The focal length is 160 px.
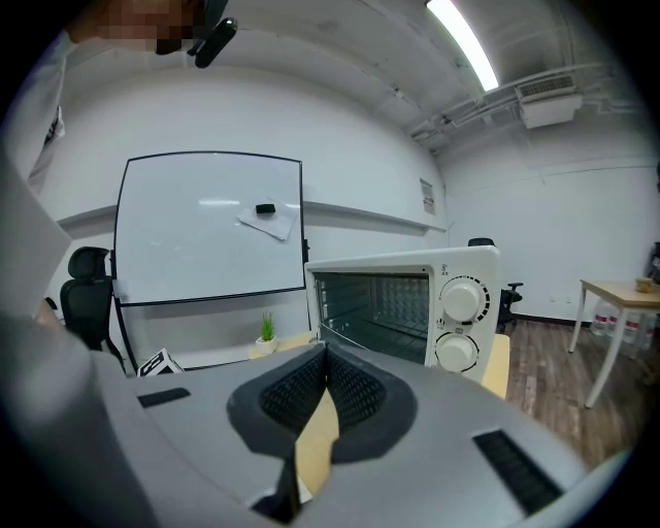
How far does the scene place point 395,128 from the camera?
1.73 meters

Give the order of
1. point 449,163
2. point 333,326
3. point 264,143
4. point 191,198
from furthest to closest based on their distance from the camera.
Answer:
point 449,163
point 264,143
point 191,198
point 333,326

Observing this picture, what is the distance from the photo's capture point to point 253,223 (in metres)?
0.82

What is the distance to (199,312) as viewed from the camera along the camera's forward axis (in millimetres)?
880

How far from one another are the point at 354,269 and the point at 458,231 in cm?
291.5

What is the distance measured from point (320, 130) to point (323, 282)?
149.4 cm

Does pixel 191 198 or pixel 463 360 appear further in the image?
pixel 191 198

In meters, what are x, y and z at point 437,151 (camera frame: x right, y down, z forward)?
(1.992, -2.138, 2.149)

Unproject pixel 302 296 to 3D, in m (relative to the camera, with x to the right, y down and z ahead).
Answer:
(-0.227, 0.249, 1.252)

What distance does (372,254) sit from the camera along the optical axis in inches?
63.77

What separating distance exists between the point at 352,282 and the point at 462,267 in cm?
37.9

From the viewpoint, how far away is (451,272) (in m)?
0.14

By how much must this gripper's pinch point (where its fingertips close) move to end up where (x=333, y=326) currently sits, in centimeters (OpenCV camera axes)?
(1.7, 13.2, 35.3)

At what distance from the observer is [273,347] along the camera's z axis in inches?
17.05

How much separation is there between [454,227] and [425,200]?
84.7cm

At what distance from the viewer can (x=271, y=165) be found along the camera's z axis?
85.0cm

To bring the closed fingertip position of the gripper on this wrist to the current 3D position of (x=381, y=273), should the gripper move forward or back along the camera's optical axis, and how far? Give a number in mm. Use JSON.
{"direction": "forward", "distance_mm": 134}

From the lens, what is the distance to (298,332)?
48.62 inches

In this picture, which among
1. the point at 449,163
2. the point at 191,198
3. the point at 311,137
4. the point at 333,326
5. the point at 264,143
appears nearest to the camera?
the point at 333,326

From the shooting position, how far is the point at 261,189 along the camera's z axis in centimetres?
82.9

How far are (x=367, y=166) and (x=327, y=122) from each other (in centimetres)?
60.6

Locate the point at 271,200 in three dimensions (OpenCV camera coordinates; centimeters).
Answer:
(-35.3, -39.6, 86.4)

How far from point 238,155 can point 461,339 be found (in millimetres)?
1198

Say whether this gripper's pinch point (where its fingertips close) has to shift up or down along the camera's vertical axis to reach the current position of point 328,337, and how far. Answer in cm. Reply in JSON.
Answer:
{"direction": "down", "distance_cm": 14.9}

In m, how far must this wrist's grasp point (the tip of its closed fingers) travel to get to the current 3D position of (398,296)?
0.42

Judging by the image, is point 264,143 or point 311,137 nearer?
point 264,143
